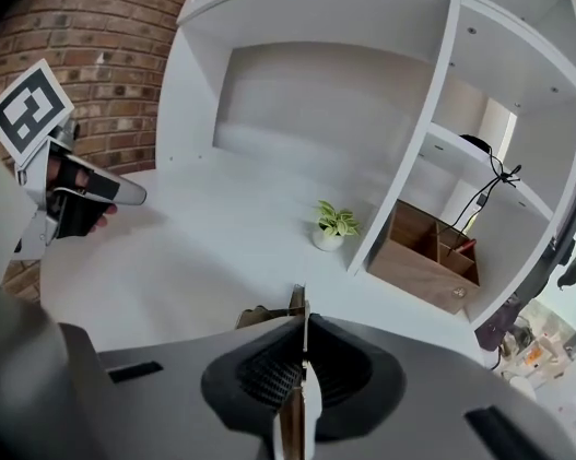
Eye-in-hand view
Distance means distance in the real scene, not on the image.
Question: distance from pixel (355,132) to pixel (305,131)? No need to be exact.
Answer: 7 inches

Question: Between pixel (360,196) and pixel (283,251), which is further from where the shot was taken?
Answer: pixel (360,196)

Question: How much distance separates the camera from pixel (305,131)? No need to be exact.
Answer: 21 inches

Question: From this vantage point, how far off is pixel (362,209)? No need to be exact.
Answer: 17 inches

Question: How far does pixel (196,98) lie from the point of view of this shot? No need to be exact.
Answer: 19 inches

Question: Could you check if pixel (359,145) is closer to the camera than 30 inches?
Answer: yes

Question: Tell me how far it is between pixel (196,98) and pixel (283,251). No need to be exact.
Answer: 25 inches

